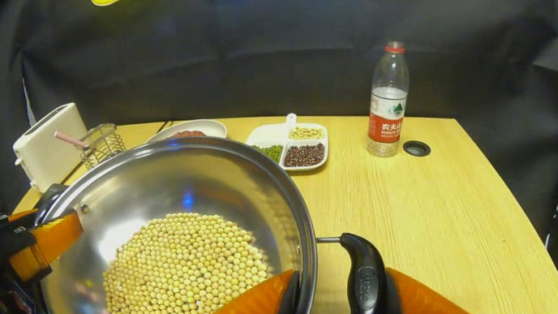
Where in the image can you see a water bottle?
(387, 102)

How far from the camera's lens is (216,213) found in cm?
25.1

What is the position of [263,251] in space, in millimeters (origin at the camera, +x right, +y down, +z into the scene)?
(-15, 88, 206)

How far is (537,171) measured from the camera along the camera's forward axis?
1.385 feet

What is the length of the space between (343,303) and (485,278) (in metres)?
0.171

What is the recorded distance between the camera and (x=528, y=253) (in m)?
0.198

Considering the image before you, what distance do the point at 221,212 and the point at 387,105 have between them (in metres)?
0.308

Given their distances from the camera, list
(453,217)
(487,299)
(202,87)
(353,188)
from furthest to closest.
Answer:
(202,87)
(353,188)
(453,217)
(487,299)

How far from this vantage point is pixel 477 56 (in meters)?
0.415

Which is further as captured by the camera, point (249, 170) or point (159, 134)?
point (159, 134)

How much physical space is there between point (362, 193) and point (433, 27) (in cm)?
42.6

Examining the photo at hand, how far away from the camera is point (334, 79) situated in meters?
0.558

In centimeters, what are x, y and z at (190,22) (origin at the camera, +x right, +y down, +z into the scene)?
(-23.5, -36.5, 53.4)

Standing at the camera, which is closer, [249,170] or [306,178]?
[249,170]

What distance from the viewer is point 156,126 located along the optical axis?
2.360ft

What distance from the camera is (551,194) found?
1.312 ft

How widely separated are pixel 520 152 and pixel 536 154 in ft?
0.166

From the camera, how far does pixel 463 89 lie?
47.5 centimetres

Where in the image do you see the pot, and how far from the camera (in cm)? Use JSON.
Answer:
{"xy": [194, 179], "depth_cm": 25.8}
